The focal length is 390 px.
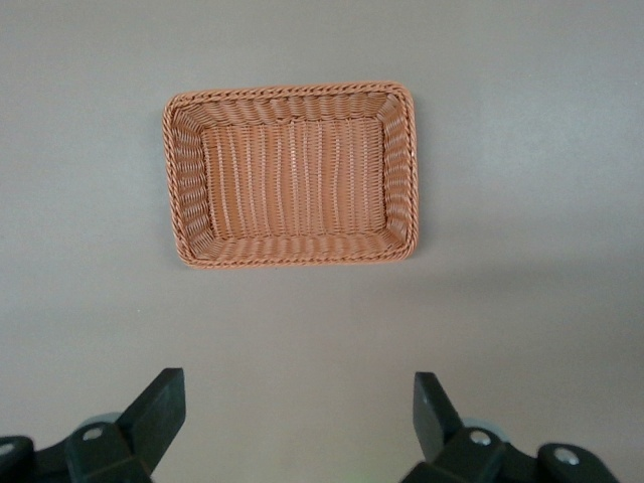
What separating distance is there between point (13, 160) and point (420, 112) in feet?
2.08

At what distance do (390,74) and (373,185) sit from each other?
16.5 cm

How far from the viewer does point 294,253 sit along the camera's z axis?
1.870 feet

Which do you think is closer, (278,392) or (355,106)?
(355,106)

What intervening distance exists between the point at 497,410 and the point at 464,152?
0.43m

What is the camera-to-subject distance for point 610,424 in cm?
64.5

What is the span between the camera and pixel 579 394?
2.098ft

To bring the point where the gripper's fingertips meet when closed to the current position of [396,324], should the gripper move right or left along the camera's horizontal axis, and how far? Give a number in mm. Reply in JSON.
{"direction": "right", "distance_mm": 126}

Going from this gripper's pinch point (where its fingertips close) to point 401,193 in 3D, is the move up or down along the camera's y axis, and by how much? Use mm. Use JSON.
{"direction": "up", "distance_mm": 136}

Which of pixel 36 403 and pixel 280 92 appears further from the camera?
pixel 36 403

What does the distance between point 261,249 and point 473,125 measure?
0.37m

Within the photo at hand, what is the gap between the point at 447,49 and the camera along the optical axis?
0.57 meters

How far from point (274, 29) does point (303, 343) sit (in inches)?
19.10

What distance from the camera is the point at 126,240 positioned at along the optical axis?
24.45 inches

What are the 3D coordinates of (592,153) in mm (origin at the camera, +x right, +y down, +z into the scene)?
(405, -140, 586)

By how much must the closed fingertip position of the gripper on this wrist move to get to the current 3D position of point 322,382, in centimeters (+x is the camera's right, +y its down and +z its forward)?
(0.6, 16.6, 48.3)

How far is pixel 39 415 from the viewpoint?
2.187 ft

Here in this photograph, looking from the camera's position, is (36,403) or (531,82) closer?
(531,82)

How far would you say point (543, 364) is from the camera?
0.63 metres

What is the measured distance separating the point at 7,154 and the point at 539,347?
901 millimetres

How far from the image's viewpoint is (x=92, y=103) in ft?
1.94

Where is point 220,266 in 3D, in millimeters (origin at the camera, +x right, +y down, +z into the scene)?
(-150, 29, 561)

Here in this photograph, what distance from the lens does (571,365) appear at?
2.077ft

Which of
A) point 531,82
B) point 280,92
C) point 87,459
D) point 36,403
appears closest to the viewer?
point 87,459

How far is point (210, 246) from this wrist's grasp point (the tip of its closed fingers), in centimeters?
46.3

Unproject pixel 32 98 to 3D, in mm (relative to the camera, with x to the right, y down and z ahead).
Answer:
(-448, -226, 593)

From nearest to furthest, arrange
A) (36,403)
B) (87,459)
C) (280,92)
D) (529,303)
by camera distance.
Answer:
(87,459), (280,92), (529,303), (36,403)
